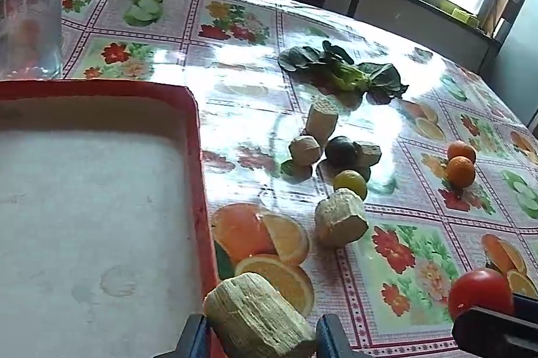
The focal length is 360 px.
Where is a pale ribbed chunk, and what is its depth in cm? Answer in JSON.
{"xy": [259, 326], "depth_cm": 10.9}
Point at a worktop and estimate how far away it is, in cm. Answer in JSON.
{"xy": [409, 223], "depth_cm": 28.3}
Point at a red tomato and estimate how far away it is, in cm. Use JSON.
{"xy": [481, 292], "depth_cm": 12.5}
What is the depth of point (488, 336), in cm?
11.3
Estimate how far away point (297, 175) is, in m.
0.29
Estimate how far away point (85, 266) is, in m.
0.18
